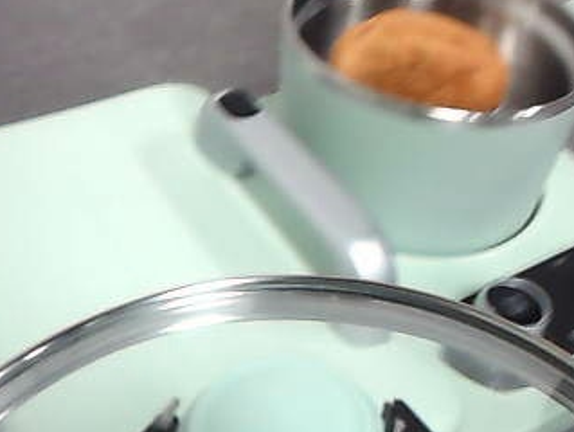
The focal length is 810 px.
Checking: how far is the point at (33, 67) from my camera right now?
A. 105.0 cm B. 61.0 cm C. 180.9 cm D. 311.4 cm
B
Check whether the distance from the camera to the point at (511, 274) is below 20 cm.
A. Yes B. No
B
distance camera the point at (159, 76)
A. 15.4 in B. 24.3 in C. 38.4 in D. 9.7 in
B
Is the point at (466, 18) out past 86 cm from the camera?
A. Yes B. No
B
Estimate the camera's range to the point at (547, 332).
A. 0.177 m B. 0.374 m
B
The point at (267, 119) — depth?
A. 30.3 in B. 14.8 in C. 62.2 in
B
